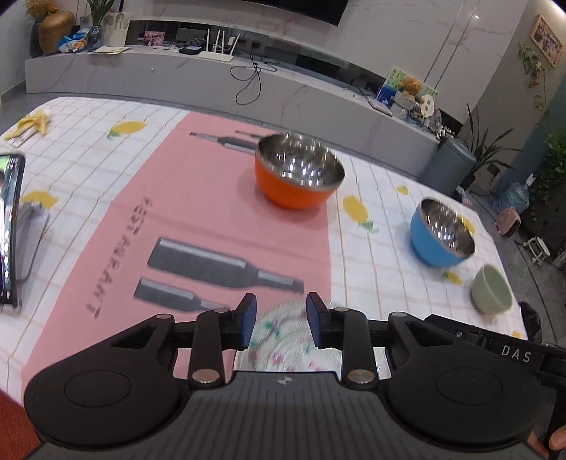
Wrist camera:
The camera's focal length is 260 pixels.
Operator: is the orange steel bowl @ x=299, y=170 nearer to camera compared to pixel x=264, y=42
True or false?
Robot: True
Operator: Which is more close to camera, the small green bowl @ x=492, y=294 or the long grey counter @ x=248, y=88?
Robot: The small green bowl
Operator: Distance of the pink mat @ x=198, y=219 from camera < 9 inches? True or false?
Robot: False
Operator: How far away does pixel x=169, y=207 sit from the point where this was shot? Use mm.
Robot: Approx. 310 millimeters
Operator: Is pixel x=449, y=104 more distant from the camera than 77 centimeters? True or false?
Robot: True
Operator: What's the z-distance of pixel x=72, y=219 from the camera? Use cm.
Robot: Approx. 25 centimeters
